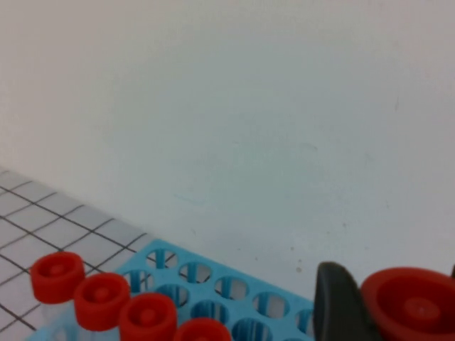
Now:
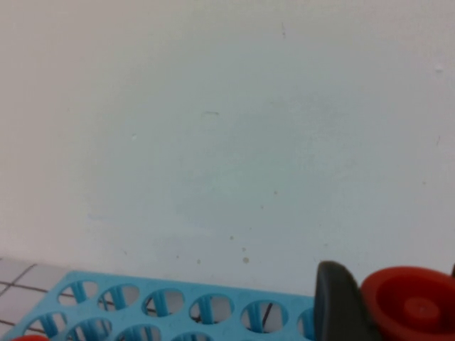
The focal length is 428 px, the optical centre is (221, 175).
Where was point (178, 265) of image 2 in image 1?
[239, 257]
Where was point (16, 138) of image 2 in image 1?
[134, 116]
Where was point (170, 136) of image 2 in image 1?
[267, 154]
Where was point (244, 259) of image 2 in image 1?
[297, 269]
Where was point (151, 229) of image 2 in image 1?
[224, 221]
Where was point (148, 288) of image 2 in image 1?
[219, 272]
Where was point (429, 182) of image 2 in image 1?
out of view
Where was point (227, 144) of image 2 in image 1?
[315, 175]
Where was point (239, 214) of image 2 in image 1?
[307, 233]
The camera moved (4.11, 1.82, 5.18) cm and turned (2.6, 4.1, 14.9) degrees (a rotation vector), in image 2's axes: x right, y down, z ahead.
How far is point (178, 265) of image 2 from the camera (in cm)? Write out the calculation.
Match in image 1: (239, 257)
Lens distortion: small
Corrected for the turn = (239, 257) rotated by (-2.6, -4.1, -14.9) degrees = (232, 273)
Shift in x = 232 - 178 = 54 px
Pixels from centre = 232 - 221 = 11 px
Depth = (focal length * move right - pixels from centre * move ahead) / shift = (428 * 4.11 - 11 * 5.18) / 54 = (1759.08 - 56.98) / 54 = 1702.1 / 54 = 31.5 cm
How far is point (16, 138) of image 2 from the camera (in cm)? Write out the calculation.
Match in image 1: (134, 116)
Lens distortion: small
Corrected for the turn = (134, 116) rotated by (-2.6, -4.1, -14.9) degrees = (92, 163)
Shift in x = 92 - 16 = 76 px
Pixels from centre = 92 - 221 = -129 px
Depth = (focal length * move right - pixels from centre * move ahead) / shift = (428 * 4.11 - (-129) * 5.18) / 76 = (1759.08 - (-668.22)) / 76 = 2427.3 / 76 = 31.9 cm
